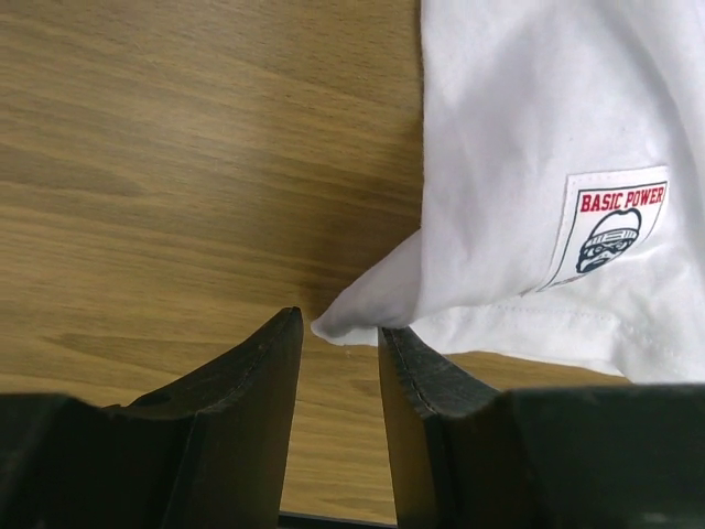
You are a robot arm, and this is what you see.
Prompt: If the sewn label at pixel column 613, row 208 swapped spots with whatever lies at the centre of the frame, would the sewn label at pixel column 613, row 208 head right or left?
A) right B) left
Response: B)

Prompt: Suppose a hand presses on the camera-view right side of the sewn label at pixel column 613, row 208 and shoves it sideways; will the sewn label at pixel column 613, row 208 go toward the gripper or away from the gripper?
A) away from the gripper B) toward the gripper
Response: B)

